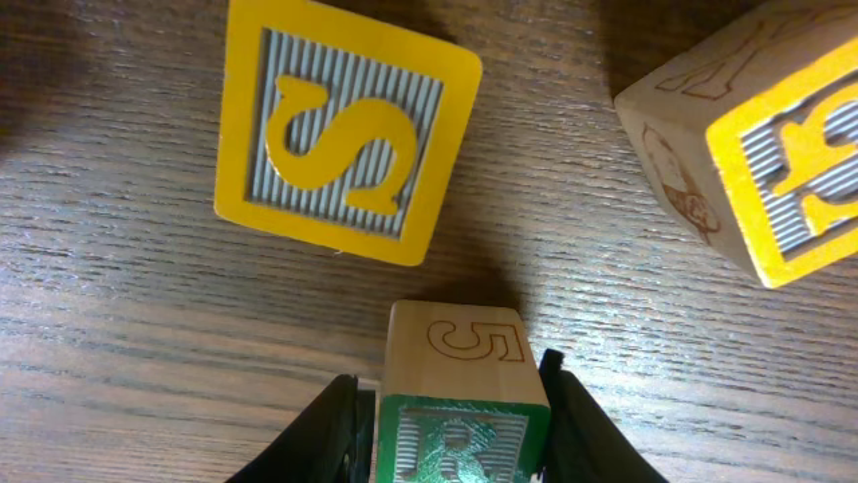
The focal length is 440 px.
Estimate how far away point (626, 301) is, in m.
0.104
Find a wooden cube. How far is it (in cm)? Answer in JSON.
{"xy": [465, 411], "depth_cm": 7.4}
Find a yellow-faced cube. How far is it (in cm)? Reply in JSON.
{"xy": [350, 91], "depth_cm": 5.4}
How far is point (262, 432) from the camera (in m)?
0.122
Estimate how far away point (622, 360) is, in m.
0.112
